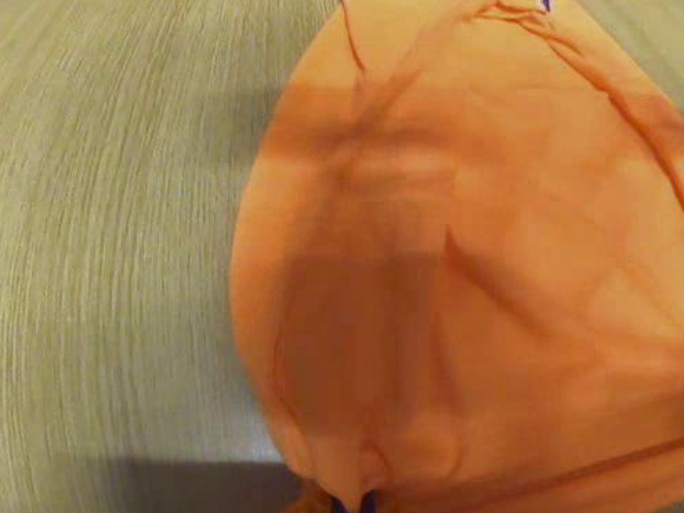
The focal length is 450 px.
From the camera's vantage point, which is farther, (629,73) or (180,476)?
(629,73)

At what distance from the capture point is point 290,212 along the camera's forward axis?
19.0cm

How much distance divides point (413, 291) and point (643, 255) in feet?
0.42

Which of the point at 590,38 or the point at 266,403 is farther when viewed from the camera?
the point at 590,38

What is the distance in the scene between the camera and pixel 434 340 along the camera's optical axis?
169 mm

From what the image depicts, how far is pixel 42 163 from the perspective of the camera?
200mm

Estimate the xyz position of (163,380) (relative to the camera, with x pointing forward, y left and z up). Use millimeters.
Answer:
(162, 73, -55)

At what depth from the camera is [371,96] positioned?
220 millimetres

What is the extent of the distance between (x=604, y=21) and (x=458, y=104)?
0.23 metres

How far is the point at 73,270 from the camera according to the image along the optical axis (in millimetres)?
178

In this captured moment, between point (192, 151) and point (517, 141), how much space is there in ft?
0.54

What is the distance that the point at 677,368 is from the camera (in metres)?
0.17

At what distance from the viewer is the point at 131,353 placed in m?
0.17

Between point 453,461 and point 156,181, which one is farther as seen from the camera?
point 156,181

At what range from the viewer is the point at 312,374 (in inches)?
6.28

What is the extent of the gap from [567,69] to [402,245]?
0.649 ft

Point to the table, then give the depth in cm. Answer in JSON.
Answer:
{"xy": [18, 260], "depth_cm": 17.7}

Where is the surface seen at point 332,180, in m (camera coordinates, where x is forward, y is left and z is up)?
(0.197, 0.004, 0.039)

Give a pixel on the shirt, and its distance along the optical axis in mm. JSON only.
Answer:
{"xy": [489, 260], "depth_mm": 183}
